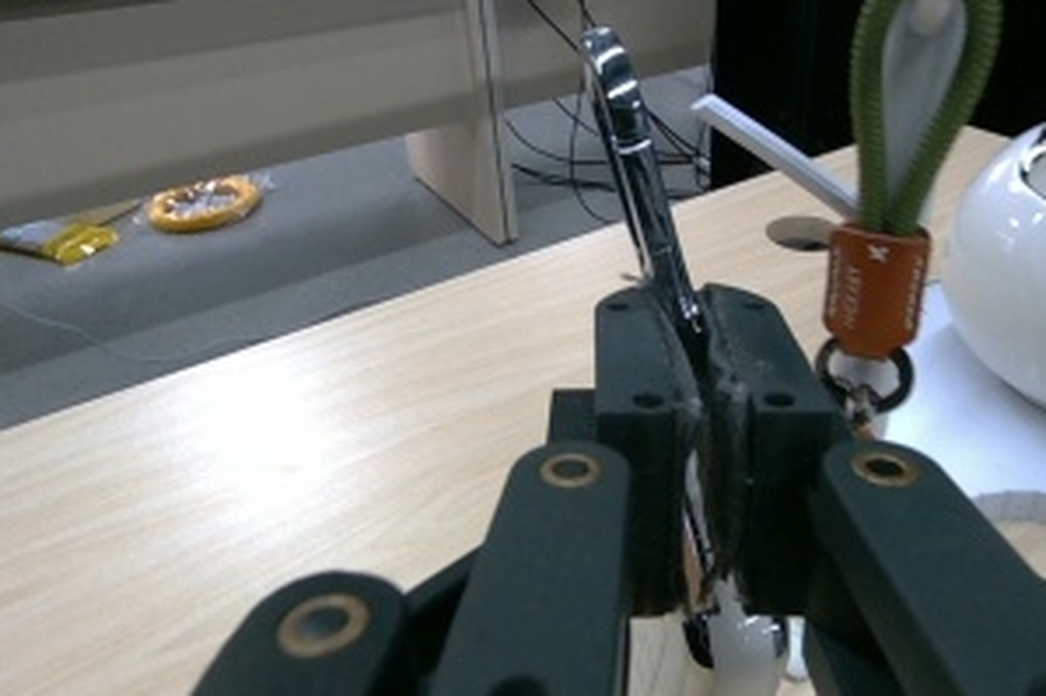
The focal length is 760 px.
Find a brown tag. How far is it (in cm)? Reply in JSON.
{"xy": [879, 264], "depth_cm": 19.1}
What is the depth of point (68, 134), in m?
1.26
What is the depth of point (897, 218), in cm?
18.6
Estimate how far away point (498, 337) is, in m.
0.40
